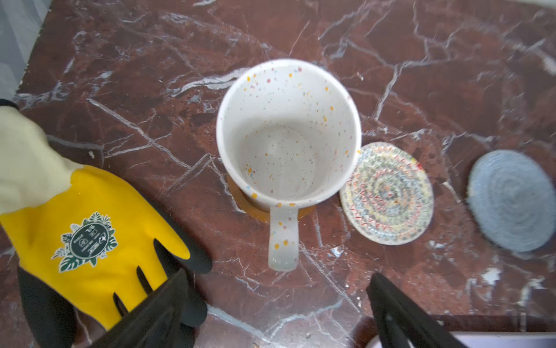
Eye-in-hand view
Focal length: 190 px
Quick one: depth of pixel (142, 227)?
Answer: Approximately 17.7 cm.
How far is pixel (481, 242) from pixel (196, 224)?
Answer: Close to 31.5 cm.
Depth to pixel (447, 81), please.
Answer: The depth is 25.7 cm.
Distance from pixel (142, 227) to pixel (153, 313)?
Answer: Estimated: 13.1 cm.
